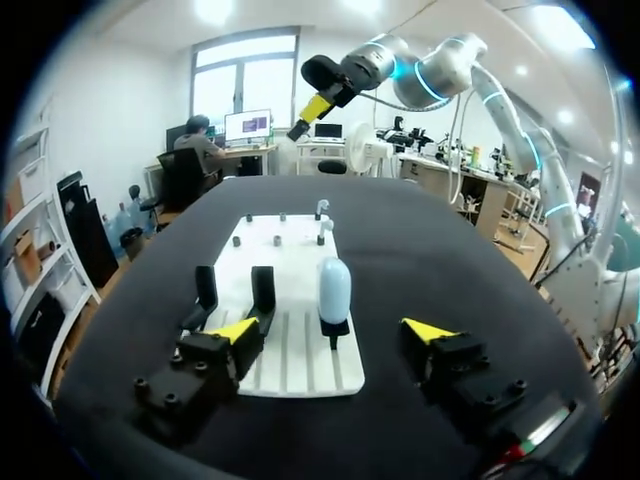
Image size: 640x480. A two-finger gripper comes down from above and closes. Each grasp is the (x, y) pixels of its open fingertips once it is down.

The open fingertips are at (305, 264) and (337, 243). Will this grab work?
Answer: No

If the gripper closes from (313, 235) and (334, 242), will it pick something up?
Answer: Yes

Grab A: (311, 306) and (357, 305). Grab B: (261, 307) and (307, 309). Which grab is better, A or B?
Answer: A

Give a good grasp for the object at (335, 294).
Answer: [[305, 306], [363, 305]]

